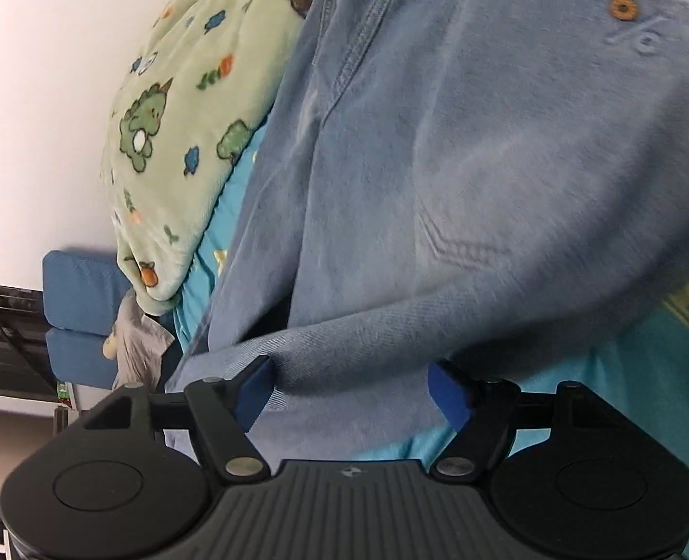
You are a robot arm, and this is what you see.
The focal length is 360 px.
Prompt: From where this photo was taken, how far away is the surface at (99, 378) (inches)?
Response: approx. 49.9 in

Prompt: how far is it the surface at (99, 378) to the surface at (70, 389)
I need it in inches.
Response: approx. 15.8 in

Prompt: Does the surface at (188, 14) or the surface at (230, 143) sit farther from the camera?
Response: the surface at (188, 14)

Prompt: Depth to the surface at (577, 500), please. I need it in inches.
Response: approx. 1.6 in

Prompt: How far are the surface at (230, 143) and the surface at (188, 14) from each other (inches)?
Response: approx. 19.5 in

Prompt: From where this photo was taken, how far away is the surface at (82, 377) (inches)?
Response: approx. 49.0 in

